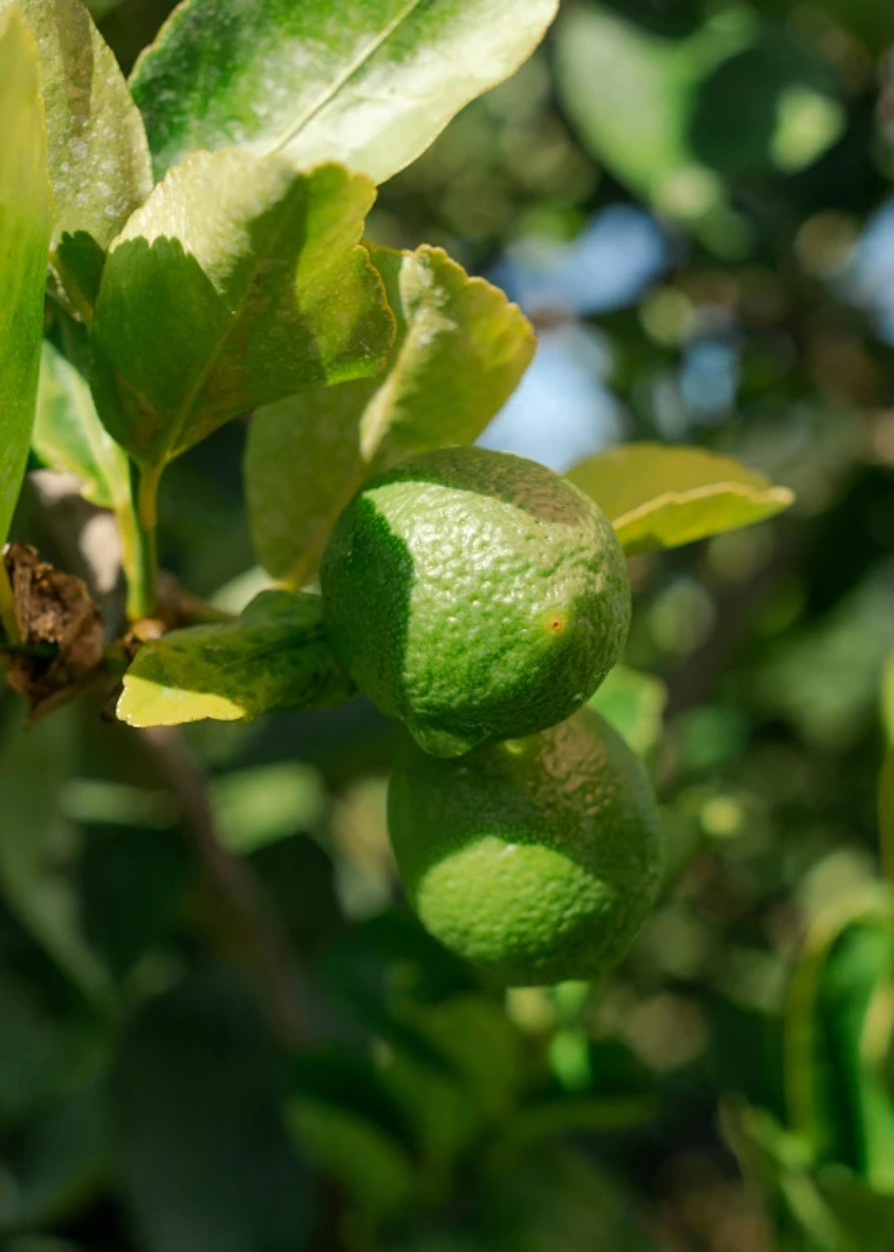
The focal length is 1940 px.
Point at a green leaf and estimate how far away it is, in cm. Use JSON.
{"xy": [234, 300], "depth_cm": 29.9}
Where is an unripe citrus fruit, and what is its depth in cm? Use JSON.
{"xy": [474, 597], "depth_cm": 30.5}
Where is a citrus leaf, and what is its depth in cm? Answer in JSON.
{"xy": [383, 409], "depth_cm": 34.6}
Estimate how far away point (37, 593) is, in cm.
33.3
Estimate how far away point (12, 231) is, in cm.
28.1
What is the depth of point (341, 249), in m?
0.29
